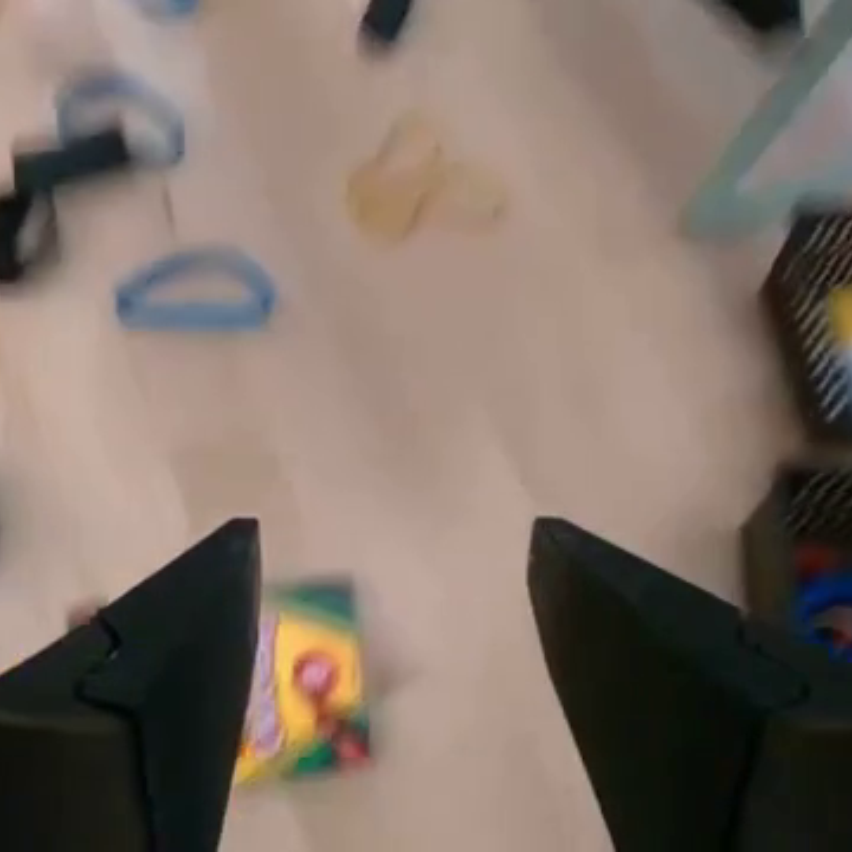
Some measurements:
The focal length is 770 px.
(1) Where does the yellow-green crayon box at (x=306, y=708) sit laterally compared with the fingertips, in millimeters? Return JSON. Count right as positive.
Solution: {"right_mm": -21}
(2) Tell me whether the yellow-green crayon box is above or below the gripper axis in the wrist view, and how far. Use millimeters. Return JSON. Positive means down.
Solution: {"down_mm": 149}
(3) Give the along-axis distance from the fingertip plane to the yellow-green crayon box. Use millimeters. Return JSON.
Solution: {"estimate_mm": 140}
